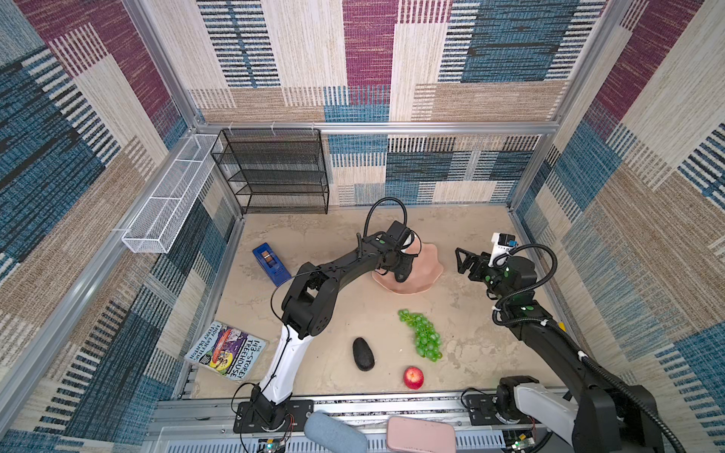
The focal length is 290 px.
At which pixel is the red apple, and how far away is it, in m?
(413, 376), 0.766 m
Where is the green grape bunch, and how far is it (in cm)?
(428, 342), 83.1 cm
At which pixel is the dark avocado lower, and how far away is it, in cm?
(363, 357), 79.7 cm
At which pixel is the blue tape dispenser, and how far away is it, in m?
(264, 255), 0.995 m
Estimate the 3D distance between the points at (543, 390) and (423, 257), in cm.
51.9
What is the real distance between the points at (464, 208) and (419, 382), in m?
0.749
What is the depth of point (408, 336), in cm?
88.4
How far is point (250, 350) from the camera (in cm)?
83.9
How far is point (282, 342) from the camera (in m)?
0.608
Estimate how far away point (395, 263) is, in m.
0.848
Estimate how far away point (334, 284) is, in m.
0.563
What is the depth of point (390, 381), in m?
0.811
